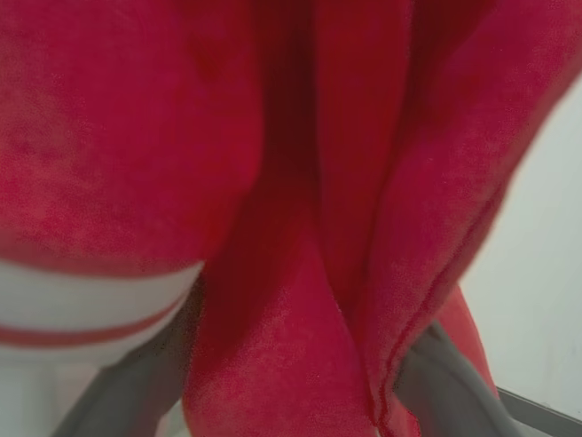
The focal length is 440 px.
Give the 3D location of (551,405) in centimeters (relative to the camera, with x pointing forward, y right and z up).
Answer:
(60.3, 39.4, -28.1)

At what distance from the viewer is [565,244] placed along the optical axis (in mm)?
527

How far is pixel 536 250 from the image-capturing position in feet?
1.826

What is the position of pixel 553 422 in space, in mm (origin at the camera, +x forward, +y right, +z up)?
(609, 403, -311)

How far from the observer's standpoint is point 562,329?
55.9 cm

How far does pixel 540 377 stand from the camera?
0.603m

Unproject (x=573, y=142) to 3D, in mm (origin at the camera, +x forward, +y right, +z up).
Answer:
(488, 322, 87)

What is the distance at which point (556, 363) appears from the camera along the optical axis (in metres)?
0.578

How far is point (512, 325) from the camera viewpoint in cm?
61.4

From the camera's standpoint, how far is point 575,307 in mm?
537

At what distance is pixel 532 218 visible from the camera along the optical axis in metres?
0.548

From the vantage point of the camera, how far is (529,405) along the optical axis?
629 millimetres
